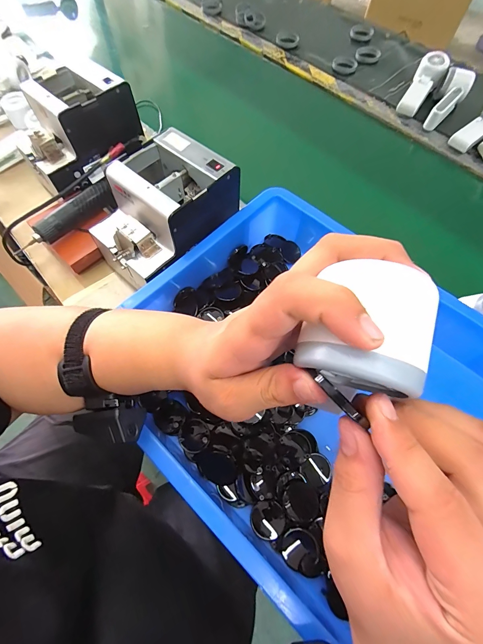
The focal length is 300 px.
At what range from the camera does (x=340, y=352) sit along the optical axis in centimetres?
12.8

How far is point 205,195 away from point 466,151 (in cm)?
60.3

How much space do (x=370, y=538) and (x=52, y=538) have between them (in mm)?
272

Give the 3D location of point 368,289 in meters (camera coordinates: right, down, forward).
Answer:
(0.056, -0.014, 0.138)

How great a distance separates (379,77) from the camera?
2.541 feet

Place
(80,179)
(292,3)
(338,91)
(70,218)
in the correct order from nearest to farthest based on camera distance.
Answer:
(70,218) → (80,179) → (338,91) → (292,3)

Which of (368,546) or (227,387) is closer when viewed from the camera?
(368,546)

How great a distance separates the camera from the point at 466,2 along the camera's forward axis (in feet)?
6.161

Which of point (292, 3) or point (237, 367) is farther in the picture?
point (292, 3)

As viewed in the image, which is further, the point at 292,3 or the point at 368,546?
the point at 292,3

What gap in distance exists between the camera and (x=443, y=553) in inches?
4.50

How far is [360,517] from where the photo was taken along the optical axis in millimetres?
141

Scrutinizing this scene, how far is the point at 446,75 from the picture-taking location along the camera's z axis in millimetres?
696

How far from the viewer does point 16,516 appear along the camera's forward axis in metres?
0.252

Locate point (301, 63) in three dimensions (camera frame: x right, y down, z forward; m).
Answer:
(0.149, -0.649, 0.783)

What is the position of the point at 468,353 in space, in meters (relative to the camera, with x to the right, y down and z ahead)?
(0.296, 0.042, 0.410)

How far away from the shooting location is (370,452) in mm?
139

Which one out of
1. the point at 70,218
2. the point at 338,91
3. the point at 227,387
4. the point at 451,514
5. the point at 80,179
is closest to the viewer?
the point at 451,514

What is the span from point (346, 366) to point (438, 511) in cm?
6.2

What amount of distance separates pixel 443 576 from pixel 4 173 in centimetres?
81.0

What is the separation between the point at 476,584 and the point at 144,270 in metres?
0.412

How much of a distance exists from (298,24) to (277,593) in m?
1.356

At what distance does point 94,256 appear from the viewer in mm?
467
